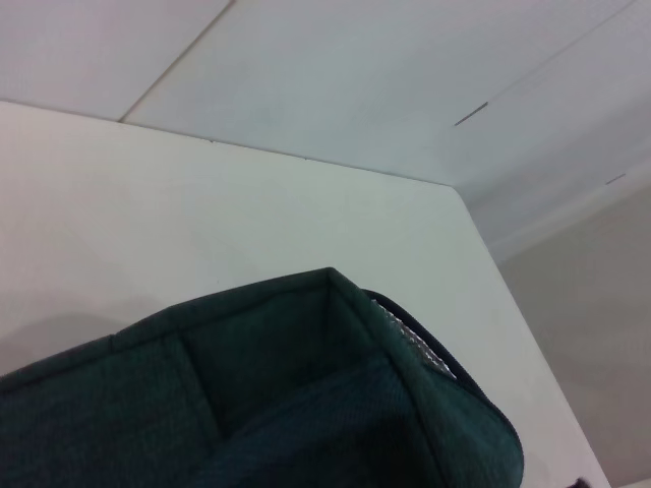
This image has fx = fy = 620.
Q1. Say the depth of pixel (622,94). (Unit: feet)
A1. 2.7 ft

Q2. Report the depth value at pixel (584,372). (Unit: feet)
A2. 5.0 ft

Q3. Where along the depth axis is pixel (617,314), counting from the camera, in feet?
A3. 4.9 ft

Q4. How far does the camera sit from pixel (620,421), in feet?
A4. 4.9 ft

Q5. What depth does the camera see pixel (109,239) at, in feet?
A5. 1.3 ft

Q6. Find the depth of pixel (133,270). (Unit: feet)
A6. 1.3 ft

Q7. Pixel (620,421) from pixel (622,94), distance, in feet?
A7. 3.2 ft

